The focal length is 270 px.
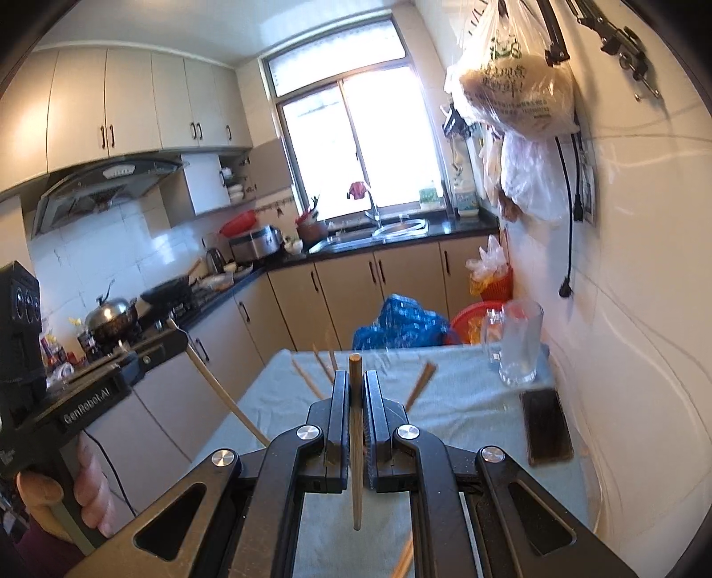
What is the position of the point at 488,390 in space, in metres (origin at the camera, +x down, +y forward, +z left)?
(0.160, 0.464, -0.267)

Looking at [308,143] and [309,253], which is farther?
[308,143]

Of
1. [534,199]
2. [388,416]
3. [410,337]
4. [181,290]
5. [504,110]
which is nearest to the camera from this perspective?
[388,416]

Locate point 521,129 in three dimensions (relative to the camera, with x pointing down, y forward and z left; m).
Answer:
(-0.338, 0.359, -0.323)

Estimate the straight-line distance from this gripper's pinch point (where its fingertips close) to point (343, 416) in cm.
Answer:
4.1

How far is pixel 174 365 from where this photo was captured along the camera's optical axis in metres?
1.00

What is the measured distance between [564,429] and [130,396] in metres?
1.29

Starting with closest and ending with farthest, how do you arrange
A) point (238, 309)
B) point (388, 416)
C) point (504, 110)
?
point (388, 416) → point (504, 110) → point (238, 309)

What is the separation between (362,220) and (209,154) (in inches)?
49.37

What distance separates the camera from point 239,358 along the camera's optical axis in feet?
4.65

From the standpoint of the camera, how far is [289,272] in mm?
1691

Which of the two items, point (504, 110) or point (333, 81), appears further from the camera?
point (333, 81)

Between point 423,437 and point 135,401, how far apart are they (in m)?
1.16

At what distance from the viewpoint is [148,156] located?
37.94 inches

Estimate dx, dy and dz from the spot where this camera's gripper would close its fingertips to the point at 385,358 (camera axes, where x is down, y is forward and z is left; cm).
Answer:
(8.7, 52.0, -8.3)

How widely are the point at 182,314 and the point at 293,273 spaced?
2.415 ft

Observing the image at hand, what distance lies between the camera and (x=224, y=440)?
1.622ft

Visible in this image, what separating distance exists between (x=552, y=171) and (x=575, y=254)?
200 mm

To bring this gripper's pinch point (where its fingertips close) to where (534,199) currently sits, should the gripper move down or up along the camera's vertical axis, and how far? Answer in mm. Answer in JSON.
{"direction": "up", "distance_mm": 288}

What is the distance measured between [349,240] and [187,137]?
1.27m

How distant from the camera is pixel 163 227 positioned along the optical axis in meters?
1.47

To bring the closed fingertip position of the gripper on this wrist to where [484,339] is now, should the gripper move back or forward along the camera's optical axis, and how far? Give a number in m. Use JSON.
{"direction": "forward", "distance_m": 0.362}

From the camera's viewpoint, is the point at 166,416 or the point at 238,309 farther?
the point at 238,309

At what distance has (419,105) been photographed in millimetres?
1542

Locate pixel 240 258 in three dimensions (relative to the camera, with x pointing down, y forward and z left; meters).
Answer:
(-0.330, 1.709, 0.742)

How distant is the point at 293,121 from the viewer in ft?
5.99

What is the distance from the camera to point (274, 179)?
77.48 inches
